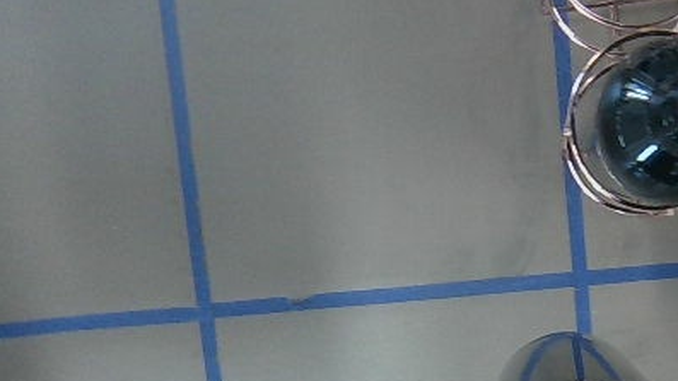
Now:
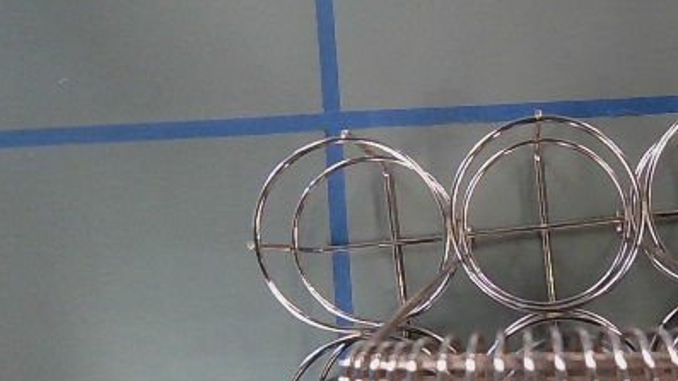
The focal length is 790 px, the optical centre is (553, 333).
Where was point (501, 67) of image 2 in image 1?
out of view
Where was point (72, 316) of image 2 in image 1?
[304, 91]
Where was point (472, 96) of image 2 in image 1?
out of view
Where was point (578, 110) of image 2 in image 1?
out of view
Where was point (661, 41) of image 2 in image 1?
out of view
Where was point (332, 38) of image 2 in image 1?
out of view
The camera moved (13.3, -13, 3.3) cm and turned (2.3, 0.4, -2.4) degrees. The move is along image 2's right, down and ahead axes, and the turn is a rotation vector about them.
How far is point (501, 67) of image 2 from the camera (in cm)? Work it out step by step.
Match in image 1: out of view, so can't triangulate
Estimated depth: about 45.5 cm
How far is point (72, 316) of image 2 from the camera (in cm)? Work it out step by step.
Match in image 1: (304, 91)
Lens distortion: small
With the camera's turn undone = (304, 91) rotated by (-2.3, -0.4, 2.4) degrees = (310, 115)
Disparity in x = 310 - 72 = 238 px
Pixels from centre = 310 - 553 = -243 px
Depth = (focal length * move right - pixels from centre * move ahead) / disparity = (790 * 13.3 - (-243) * 3.3) / 238 = (10507 - (-801.9)) / 238 = 11308.9 / 238 = 47.5 cm
